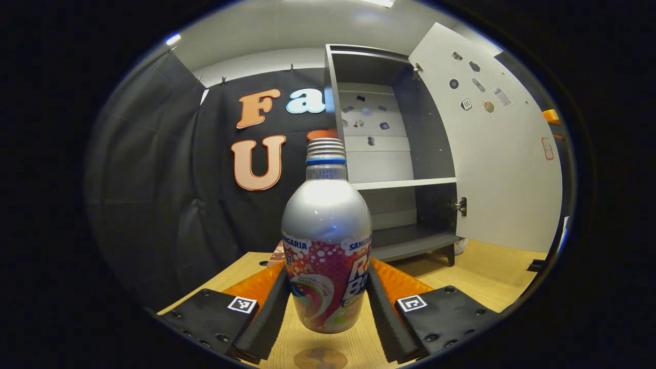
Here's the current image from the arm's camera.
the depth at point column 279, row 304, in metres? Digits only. 0.078
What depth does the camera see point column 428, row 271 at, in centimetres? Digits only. 38.6
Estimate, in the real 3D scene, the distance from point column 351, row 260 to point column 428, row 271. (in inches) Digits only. 20.3
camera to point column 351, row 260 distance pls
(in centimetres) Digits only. 8.5
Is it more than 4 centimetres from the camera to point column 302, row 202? Yes.
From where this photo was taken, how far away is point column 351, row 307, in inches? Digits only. 3.6
